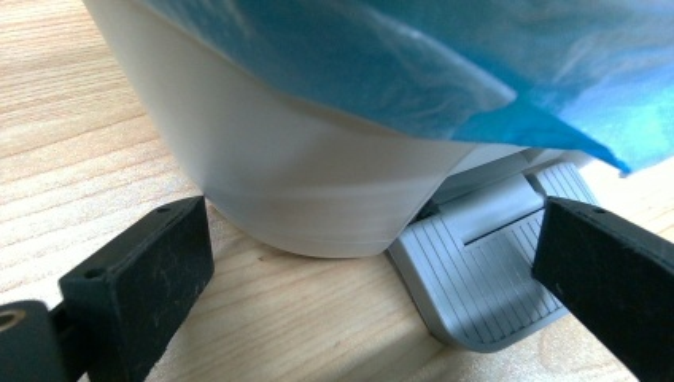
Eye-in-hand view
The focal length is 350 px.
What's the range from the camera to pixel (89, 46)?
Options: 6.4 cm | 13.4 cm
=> 13.4 cm
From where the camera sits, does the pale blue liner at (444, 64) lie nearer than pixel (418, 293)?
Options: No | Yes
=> Yes
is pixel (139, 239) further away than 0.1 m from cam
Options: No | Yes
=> No
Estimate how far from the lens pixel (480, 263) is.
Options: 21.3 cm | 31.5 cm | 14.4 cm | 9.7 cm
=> 9.7 cm
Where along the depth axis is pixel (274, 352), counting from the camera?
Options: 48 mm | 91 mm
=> 91 mm
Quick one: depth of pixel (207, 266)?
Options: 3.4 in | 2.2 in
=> 3.4 in
